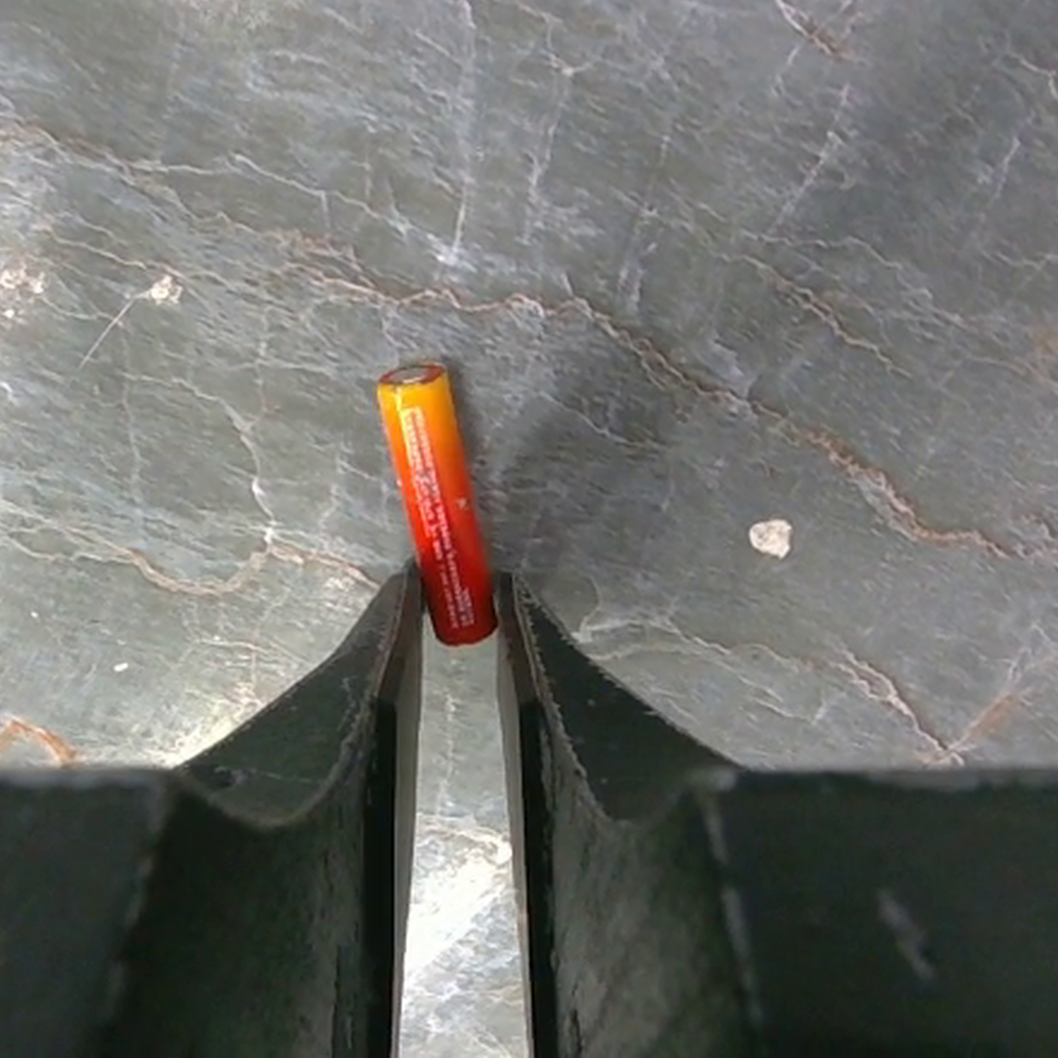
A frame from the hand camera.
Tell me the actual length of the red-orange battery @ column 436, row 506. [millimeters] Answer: Around 45 mm long.
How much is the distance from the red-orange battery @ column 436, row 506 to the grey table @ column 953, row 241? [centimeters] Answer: Around 8 cm, point to point.
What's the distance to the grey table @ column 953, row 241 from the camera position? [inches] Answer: It's roughly 5 in from the lens.
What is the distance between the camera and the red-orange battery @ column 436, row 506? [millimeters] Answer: Depth: 138 mm.
